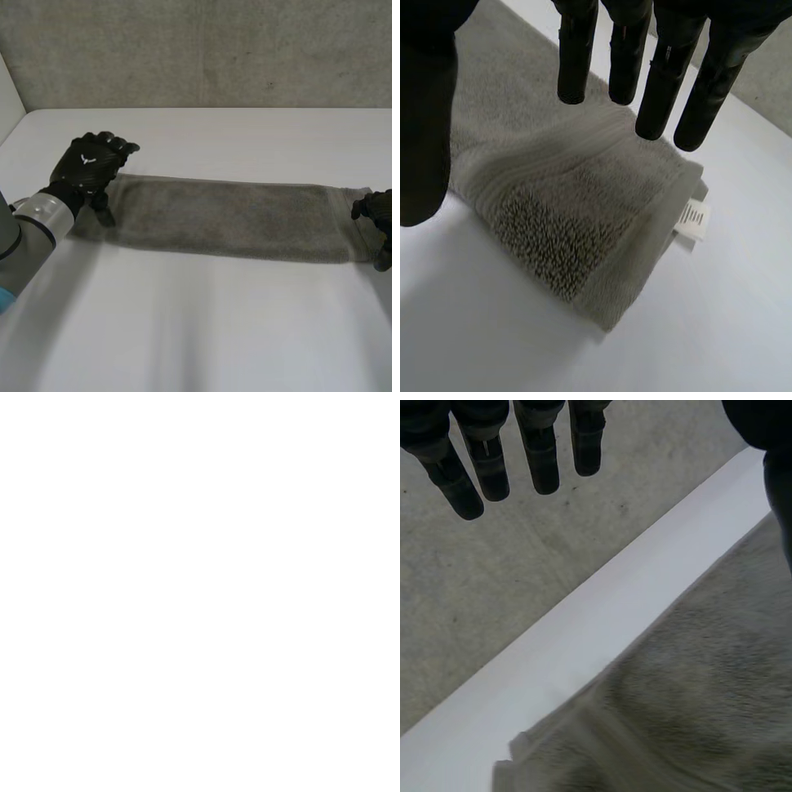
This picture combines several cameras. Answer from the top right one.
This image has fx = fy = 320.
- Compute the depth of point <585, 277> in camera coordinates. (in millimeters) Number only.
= 164
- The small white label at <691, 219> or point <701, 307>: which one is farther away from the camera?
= small white label at <691, 219>
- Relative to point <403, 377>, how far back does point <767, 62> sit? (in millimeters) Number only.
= 464
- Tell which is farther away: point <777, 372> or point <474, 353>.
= point <777, 372>
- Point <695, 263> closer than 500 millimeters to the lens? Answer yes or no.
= Yes
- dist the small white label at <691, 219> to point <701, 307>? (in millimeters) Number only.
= 65
